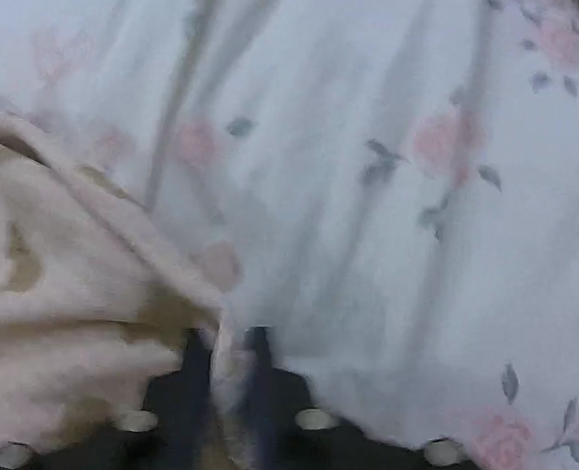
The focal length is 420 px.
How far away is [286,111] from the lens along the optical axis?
131mm

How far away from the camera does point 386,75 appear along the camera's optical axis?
12.6 centimetres

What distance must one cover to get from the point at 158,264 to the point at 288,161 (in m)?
0.05

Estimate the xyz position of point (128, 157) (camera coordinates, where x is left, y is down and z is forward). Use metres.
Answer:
(0.058, -0.029, 0.141)

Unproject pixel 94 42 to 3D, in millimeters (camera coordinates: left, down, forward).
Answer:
(84, -87, 156)

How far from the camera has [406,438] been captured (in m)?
0.11

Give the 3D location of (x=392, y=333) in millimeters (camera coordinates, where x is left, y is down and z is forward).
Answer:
(-29, 27, 112)

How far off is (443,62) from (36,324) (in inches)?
6.68

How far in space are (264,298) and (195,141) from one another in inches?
2.27

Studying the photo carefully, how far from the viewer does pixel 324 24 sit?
13.4 cm

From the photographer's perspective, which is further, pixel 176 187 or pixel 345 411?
pixel 176 187

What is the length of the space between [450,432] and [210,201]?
0.10 metres

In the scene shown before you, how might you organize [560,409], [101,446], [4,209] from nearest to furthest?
1. [101,446]
2. [560,409]
3. [4,209]

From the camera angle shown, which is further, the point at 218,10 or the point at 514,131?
the point at 218,10

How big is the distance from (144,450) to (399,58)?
0.434 ft

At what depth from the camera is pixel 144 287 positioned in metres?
0.12

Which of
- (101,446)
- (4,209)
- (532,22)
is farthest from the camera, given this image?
(4,209)

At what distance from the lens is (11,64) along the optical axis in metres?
0.17

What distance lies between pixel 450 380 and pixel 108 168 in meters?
0.14

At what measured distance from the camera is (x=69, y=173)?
12.9cm

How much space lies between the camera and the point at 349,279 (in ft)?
0.39

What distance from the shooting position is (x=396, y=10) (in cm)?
12.9

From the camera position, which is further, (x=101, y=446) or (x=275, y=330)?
(x=275, y=330)
